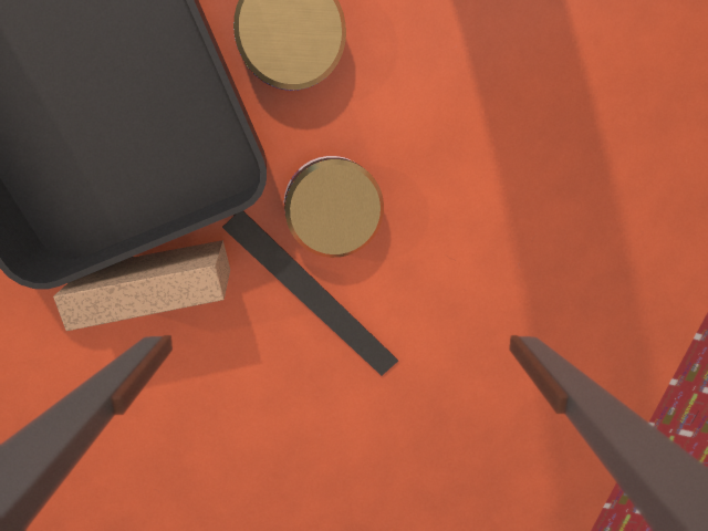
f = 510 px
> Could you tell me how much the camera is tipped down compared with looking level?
70°
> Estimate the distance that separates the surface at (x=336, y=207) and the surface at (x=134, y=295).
17.3 cm
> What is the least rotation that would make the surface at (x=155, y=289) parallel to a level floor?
0°
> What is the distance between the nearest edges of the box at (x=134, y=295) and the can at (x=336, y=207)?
6.0 cm
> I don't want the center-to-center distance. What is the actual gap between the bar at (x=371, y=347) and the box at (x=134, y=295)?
0.9 cm
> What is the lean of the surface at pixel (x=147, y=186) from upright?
90°
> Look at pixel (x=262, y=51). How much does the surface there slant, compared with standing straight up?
90°
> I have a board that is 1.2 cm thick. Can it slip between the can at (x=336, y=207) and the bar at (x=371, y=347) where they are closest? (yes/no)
Yes
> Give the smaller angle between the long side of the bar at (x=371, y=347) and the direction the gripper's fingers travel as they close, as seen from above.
47°
